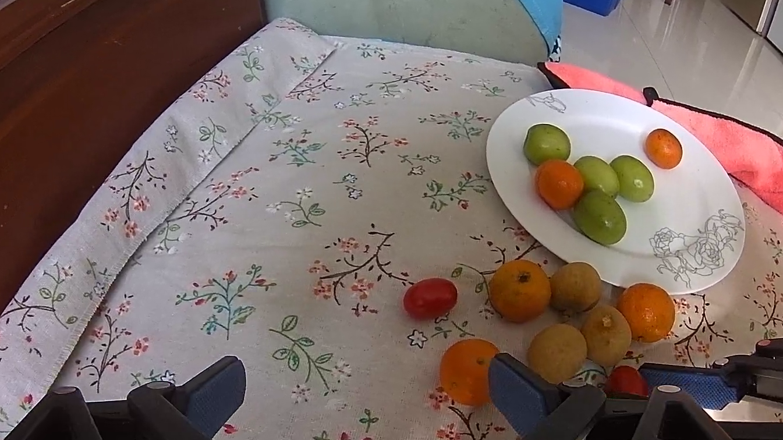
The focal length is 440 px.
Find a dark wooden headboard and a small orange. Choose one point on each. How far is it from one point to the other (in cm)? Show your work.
Dark wooden headboard: pixel (27, 105), depth ≈ 17.6 cm
Small orange: pixel (463, 365), depth ≈ 18.0 cm
Gap in the image plane ≈ 26.6 cm
Depth gap = 18.0 - 17.6 = 0.4 cm
Total distance = √(gap in the image plane² + depth gap²) = √(26.6² + 0.4²) = 26.6 cm
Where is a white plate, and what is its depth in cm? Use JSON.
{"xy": [683, 239], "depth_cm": 23.6}
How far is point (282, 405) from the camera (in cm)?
19.2
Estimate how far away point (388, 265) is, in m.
0.239
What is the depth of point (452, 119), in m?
0.335
